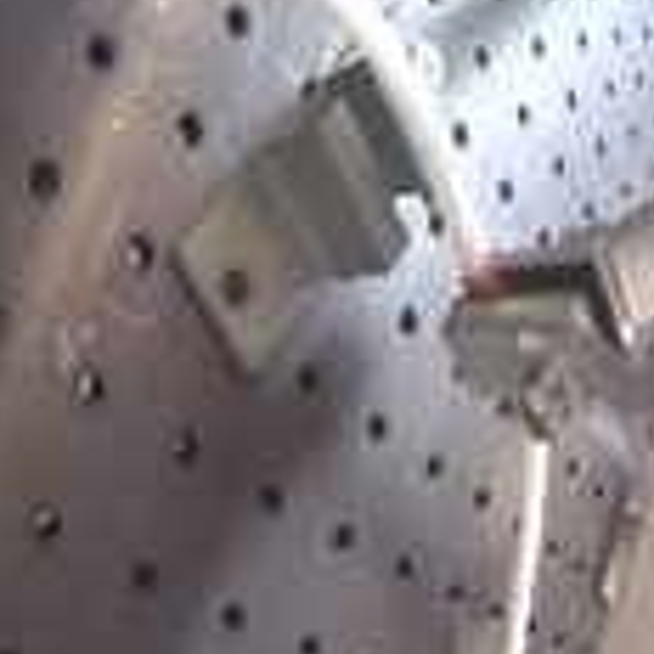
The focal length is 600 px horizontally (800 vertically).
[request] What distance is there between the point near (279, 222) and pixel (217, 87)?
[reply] 2.7 cm
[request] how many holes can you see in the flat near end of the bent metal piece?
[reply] there's one hole in it.
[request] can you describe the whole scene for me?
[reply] a grey metal surface with rows of dark round holes fills most of the view, and it has some scratches and shiny spots. a bent grey metal piece sits on it near the upper middle. at the right there's some grey hardware with a pale cable that's red at its end, and another thin white strip runs down below it.
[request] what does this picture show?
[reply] it's a close-up of a bent metal bracket on a metal surface full of holes, with part of a gripper at the right edge.
